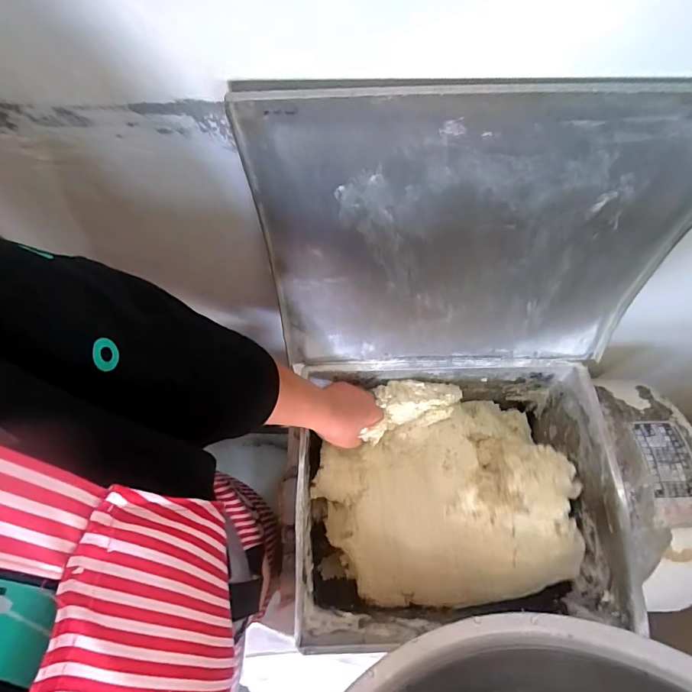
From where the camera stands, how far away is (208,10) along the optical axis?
237mm

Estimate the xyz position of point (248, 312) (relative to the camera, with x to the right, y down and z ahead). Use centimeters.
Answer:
(-13.4, -4.7, 59.4)

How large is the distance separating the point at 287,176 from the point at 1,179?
24.9cm

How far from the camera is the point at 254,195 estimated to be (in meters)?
0.38

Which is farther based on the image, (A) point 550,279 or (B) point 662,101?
(A) point 550,279

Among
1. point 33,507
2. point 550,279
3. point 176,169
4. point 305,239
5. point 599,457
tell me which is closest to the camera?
point 33,507

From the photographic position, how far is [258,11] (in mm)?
230

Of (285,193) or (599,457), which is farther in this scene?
(599,457)

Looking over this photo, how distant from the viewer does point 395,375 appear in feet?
2.02

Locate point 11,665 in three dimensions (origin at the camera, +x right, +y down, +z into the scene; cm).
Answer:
(-13.0, 12.4, 16.7)

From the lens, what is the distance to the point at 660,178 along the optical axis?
14.67 inches

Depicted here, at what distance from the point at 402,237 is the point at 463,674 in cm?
37.4

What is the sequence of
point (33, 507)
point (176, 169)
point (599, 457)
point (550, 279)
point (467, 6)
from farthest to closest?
1. point (599, 457)
2. point (550, 279)
3. point (176, 169)
4. point (467, 6)
5. point (33, 507)

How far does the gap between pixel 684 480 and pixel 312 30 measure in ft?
2.29

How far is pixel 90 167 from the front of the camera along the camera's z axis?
0.36m

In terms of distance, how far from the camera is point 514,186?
14.93 inches

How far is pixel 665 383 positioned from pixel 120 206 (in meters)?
1.02

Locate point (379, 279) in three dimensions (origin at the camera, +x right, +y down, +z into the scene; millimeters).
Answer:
(37, -74, 480)

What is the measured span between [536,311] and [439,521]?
0.968 feet

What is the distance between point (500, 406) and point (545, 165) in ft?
1.58

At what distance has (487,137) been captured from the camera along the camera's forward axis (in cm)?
32.7

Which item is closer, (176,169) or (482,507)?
(176,169)

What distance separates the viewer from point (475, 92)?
28.3 cm
